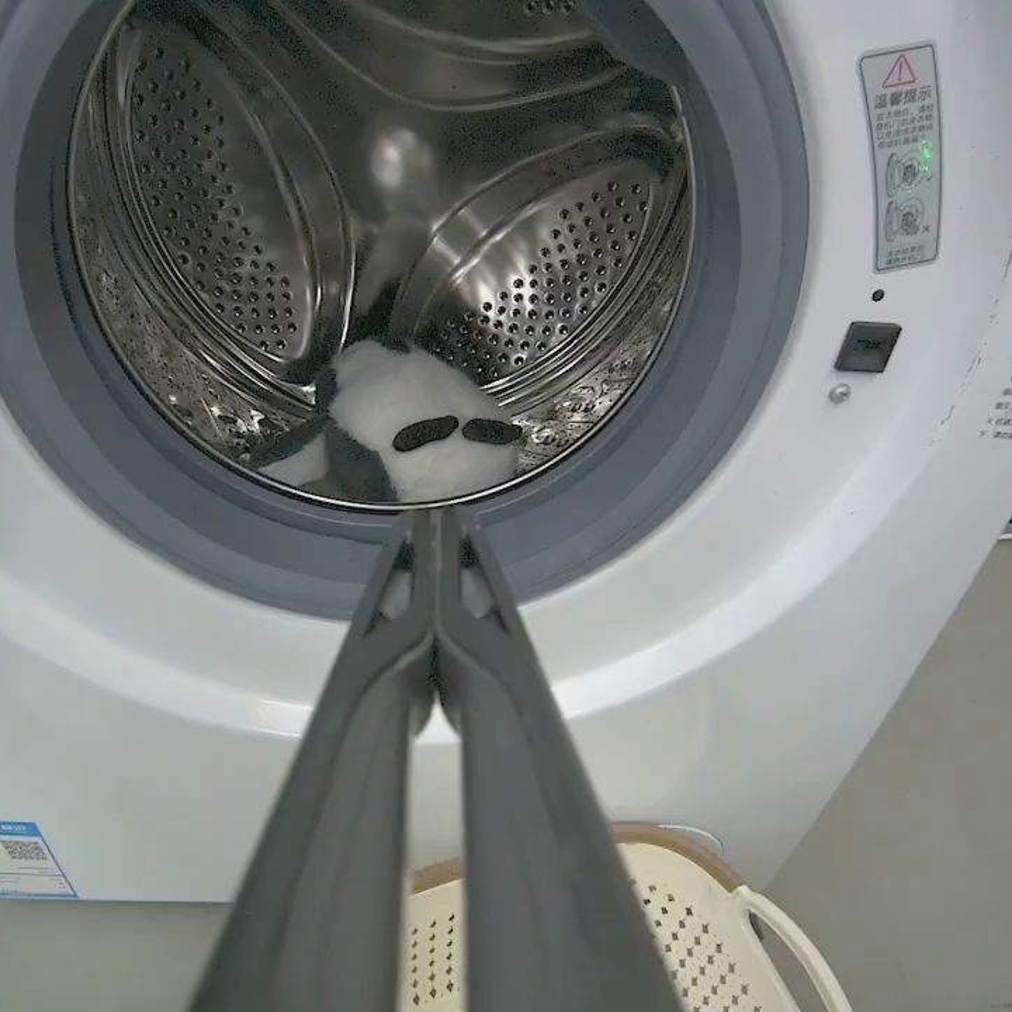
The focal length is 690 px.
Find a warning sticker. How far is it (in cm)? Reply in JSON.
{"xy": [900, 86], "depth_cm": 23.5}
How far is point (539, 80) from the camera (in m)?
0.568
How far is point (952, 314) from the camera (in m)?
0.278
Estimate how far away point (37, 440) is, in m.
0.306
